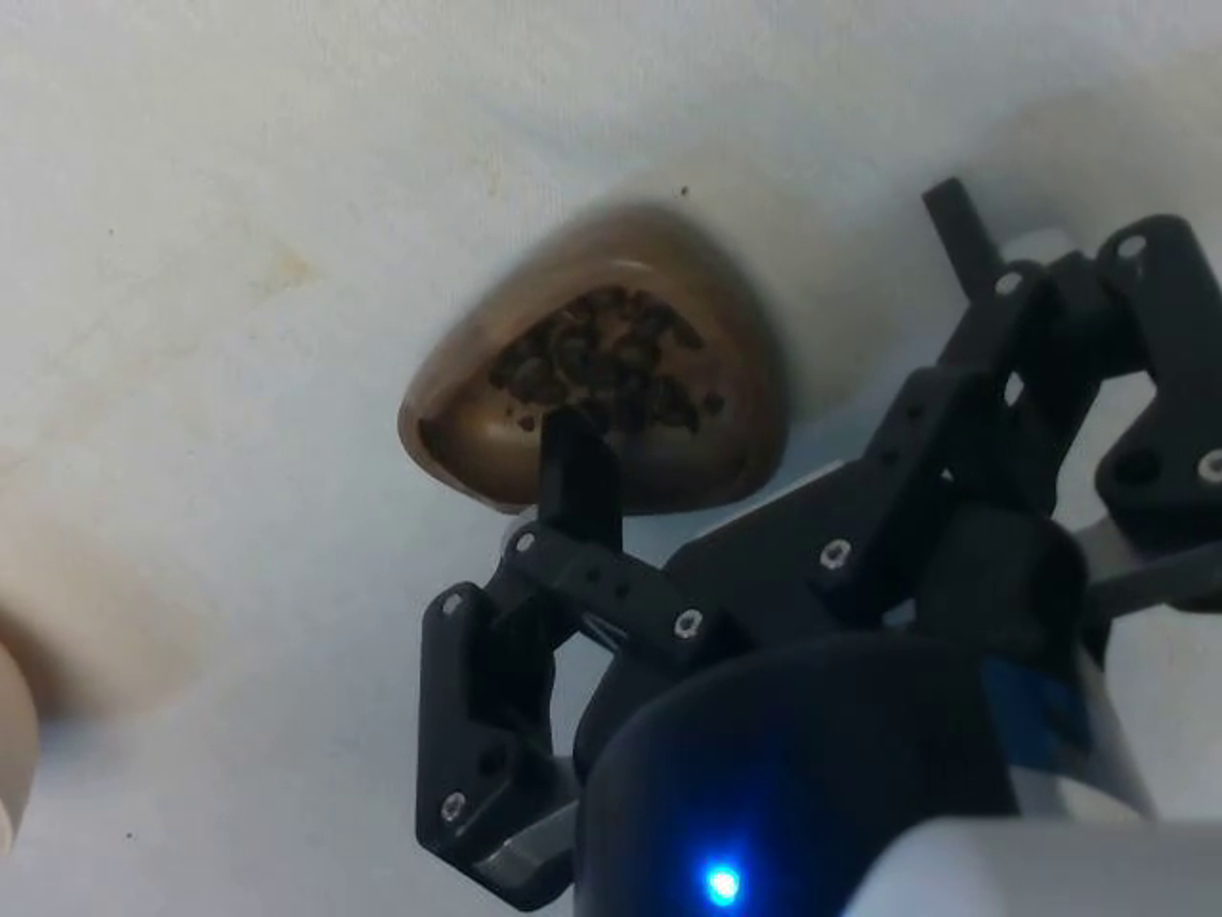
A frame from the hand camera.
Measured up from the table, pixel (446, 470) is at 19 millimeters.
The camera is 226 millimeters above the table.
